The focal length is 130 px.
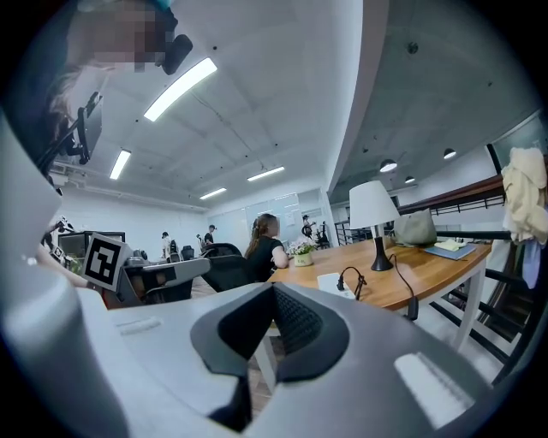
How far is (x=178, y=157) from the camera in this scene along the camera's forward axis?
123.33 inches

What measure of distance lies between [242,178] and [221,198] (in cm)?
131.8

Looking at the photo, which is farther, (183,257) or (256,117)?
(183,257)

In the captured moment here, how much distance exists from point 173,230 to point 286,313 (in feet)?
18.334

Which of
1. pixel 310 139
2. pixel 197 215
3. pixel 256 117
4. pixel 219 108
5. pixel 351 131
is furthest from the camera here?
pixel 197 215

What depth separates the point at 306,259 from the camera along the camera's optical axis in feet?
2.594

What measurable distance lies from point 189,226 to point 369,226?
590.3cm

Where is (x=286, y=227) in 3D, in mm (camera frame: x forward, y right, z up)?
(4473, 435, -288)

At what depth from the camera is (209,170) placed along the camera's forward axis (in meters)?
4.206

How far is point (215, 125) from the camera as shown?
8.228ft

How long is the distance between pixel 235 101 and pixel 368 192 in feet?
9.970

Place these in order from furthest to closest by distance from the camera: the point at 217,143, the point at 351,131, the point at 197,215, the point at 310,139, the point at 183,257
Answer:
the point at 197,215 → the point at 183,257 → the point at 310,139 → the point at 217,143 → the point at 351,131

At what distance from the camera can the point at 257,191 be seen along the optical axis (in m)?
4.873

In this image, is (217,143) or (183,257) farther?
(183,257)

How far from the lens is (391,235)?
730mm

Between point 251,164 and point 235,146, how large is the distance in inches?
41.20

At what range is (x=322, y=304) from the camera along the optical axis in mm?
67

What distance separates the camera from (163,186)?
4.108m

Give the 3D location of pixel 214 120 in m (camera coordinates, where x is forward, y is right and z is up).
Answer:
(2.362, -1.349, 2.246)

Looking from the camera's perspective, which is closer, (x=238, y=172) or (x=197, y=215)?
(x=238, y=172)

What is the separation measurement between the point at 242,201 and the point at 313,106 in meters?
3.927

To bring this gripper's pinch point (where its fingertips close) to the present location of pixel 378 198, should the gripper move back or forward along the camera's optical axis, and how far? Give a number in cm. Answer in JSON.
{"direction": "forward", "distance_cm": 28.7}

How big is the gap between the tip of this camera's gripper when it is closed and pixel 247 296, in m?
0.029

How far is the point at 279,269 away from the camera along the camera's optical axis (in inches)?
32.60

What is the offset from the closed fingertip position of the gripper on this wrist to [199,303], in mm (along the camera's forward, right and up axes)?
(-48, -35, 6)

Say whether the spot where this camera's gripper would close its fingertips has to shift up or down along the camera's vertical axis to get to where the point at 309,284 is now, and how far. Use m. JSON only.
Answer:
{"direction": "down", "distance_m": 0.223}

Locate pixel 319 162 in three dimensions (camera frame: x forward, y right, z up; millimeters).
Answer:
(4066, 1564, 1941)
